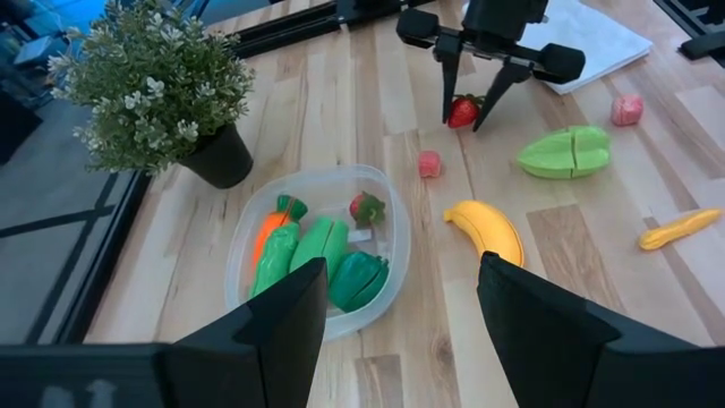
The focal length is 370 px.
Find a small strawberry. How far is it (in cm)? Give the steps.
Location: (366, 205)
Edges: (360, 194), (375, 223)
Size in the image = √((375 − 360)² + (223 − 194)²) = 33 px
Physical size ≈ 3.2 cm
Depth = focal length × physical size / size in the image = 370 × 3.2 / 33 = 35.9 cm
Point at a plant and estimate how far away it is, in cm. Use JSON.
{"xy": [156, 75], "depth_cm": 34.0}
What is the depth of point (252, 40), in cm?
67.9
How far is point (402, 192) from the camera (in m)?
0.402
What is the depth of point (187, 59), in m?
0.360
